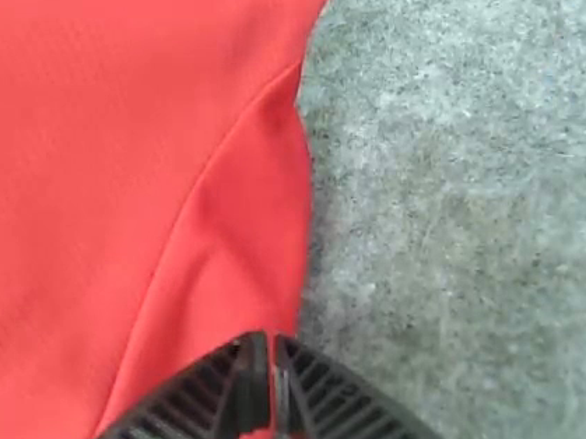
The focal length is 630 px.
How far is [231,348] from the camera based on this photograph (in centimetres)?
12.5

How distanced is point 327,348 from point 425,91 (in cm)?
8.6

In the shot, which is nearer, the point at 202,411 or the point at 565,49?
the point at 202,411

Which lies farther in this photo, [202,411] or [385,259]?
[385,259]

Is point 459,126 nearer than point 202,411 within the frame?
No

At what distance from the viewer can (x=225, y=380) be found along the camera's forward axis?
113mm

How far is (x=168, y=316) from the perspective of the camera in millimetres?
149

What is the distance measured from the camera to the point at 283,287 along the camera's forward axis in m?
0.155

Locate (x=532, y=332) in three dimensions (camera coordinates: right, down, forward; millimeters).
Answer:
(67, 31, 177)

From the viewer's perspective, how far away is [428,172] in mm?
192

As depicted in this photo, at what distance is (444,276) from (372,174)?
3.7 centimetres

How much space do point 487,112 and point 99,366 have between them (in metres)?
0.135

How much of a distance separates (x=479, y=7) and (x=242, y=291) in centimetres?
12.8

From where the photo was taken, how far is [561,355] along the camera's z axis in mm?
175

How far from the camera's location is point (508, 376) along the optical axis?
17.3cm

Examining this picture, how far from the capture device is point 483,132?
0.197 metres

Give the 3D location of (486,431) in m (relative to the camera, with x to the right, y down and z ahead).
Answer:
(0.052, 0.057, 0.169)

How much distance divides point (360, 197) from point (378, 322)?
37mm

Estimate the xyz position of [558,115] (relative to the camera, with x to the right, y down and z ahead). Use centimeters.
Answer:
(8.2, -3.2, 19.9)

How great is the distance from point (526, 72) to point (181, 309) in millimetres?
133

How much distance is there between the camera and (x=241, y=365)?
118mm
